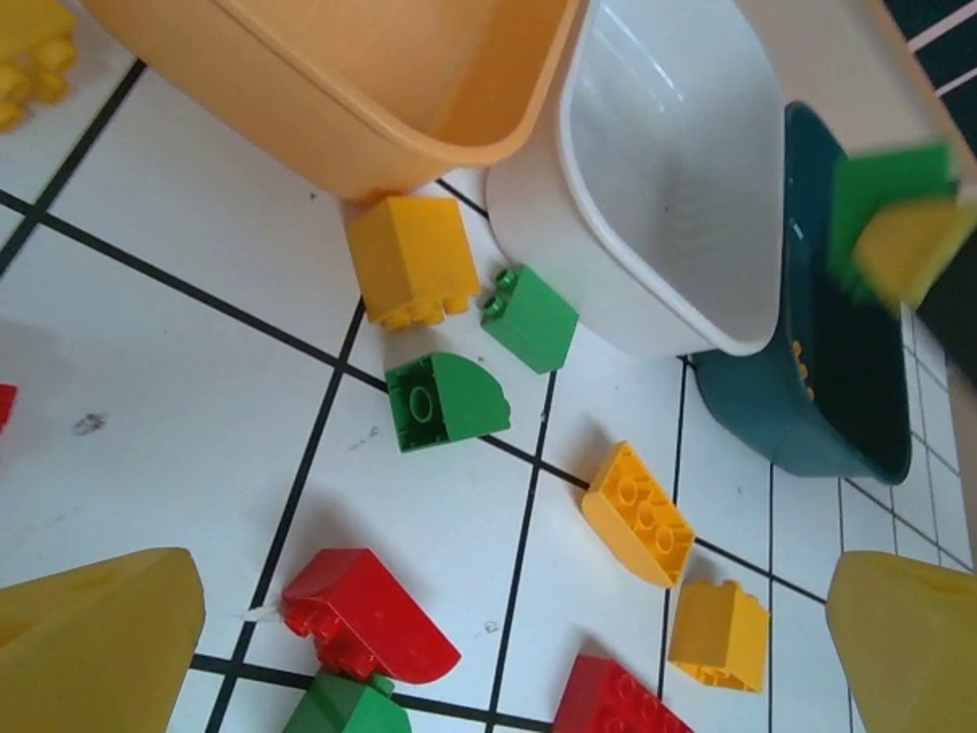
the yellow lego located at column 625, row 506 z distance from camera (centimetres) = 28.1
the orange bin located at column 385, row 75 z distance from camera (centimetres) = 27.2
the red lego located at column 344, row 603 z distance from camera (centimetres) = 17.8
the white bin located at column 640, row 199 z distance from camera (centimetres) = 38.5
horizontal and vertical fingertip correction for the red lego located at column 344, row 603 (centimetres) = left 4.7; down 7.0
the orange bin located at column 385, row 75 alignment move from the gripper's centerline (centimetres) = left 5.4; up 5.6
